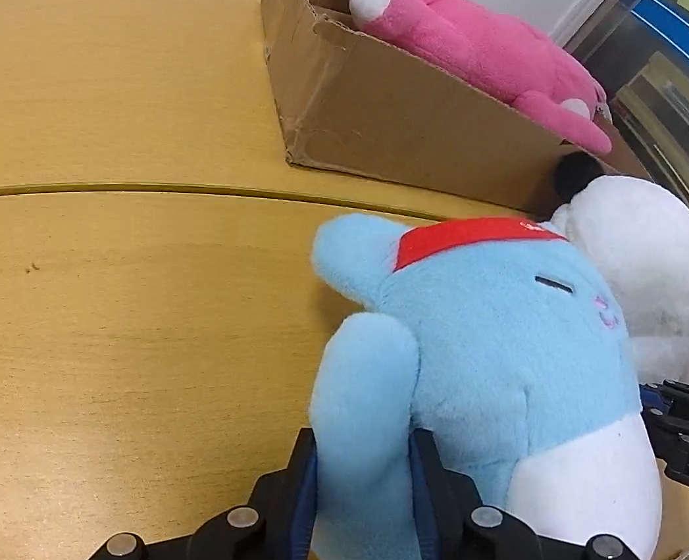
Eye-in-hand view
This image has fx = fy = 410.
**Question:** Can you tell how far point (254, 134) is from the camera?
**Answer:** 226 mm

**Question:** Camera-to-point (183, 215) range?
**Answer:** 176 mm

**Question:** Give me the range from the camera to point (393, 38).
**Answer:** 300 mm

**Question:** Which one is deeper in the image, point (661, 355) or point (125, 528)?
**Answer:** point (661, 355)

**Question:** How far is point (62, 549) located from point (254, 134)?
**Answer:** 223 mm

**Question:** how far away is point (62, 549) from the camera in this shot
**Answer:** 83 mm

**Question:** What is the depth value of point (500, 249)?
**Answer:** 120 mm

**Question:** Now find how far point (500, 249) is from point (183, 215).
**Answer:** 135 mm

